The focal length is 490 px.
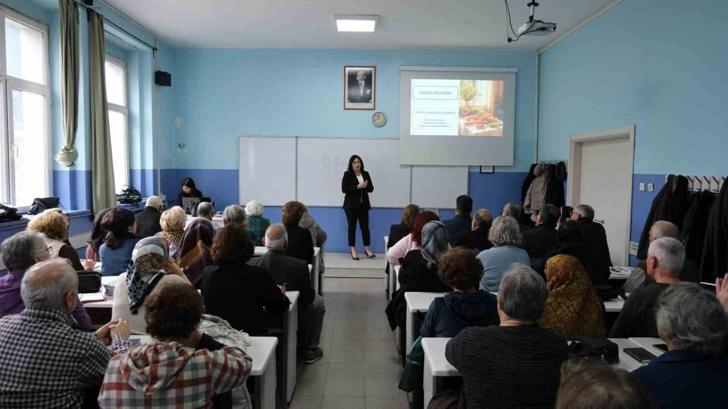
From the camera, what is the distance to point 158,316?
66.5 inches

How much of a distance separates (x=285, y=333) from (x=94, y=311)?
1208mm

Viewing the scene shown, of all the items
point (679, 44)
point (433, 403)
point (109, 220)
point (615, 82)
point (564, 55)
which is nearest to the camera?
point (433, 403)

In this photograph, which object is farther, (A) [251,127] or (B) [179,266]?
(A) [251,127]

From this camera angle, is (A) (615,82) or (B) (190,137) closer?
(A) (615,82)

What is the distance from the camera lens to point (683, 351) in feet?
5.06

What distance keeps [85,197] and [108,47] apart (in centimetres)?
237

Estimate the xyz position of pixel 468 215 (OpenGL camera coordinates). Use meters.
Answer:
(1.11, -0.11, -5.22)

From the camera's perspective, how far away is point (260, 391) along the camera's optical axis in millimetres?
2262

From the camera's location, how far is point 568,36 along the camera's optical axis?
7000 millimetres

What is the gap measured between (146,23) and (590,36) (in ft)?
19.6

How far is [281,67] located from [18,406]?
7037 mm

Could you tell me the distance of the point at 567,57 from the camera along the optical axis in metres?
7.04

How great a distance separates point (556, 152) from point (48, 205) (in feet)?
21.9

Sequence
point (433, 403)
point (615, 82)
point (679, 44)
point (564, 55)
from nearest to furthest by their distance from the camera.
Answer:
point (433, 403), point (679, 44), point (615, 82), point (564, 55)

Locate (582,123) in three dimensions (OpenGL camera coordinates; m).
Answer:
(2.90, 1.08, -6.55)

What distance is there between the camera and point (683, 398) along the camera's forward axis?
1438 mm

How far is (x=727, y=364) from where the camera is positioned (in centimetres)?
149

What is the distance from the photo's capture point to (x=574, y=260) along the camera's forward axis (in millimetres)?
2621

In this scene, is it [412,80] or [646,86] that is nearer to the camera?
[646,86]

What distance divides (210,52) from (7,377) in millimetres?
7244

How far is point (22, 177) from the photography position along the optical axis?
5449 mm

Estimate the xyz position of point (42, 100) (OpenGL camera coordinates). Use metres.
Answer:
(-3.70, 1.20, -5.66)
